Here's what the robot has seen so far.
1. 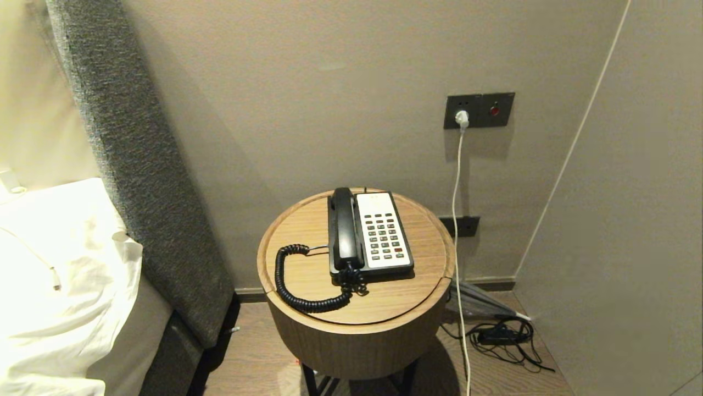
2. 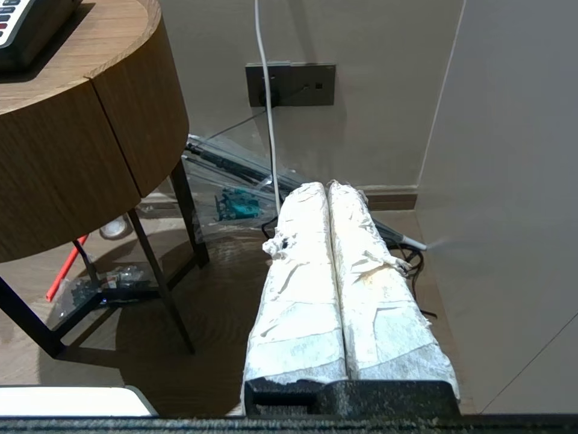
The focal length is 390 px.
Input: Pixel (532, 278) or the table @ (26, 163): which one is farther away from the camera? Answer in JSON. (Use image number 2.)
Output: {"value": "pixel (532, 278)"}
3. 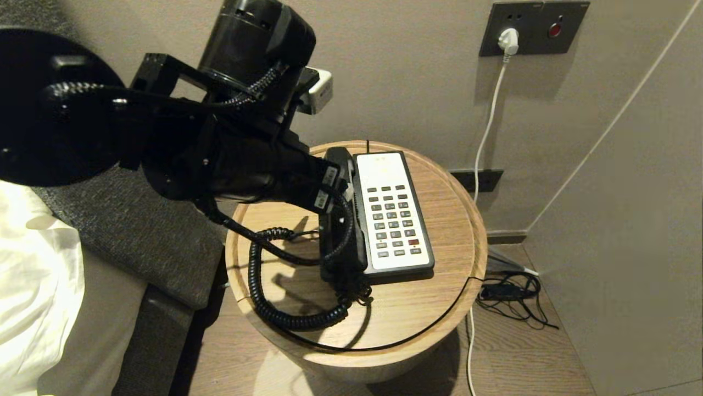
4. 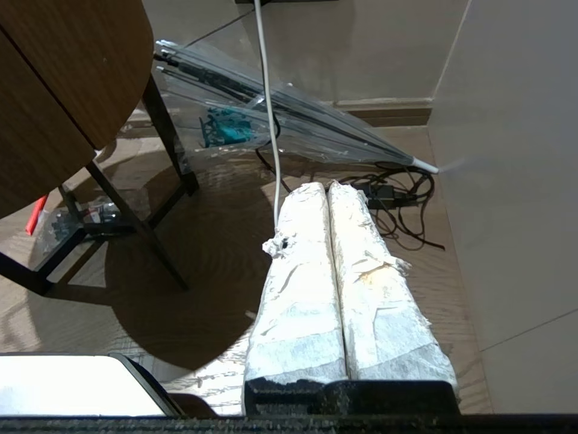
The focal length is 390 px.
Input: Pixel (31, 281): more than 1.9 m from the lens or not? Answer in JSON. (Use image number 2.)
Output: {"value": false}
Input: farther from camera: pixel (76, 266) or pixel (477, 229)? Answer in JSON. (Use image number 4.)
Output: {"value": "pixel (76, 266)"}
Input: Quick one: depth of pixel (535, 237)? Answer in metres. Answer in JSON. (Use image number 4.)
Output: {"value_m": 0.476}
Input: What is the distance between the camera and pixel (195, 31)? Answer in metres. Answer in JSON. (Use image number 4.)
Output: {"value_m": 0.695}
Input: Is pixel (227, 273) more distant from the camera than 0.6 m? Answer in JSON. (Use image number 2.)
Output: {"value": true}
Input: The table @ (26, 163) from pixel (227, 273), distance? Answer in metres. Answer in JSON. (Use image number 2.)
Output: {"value_m": 0.591}
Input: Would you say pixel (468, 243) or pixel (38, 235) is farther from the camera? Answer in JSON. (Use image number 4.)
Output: {"value": "pixel (38, 235)"}
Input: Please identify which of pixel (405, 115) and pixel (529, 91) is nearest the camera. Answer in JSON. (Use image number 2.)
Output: {"value": "pixel (529, 91)"}
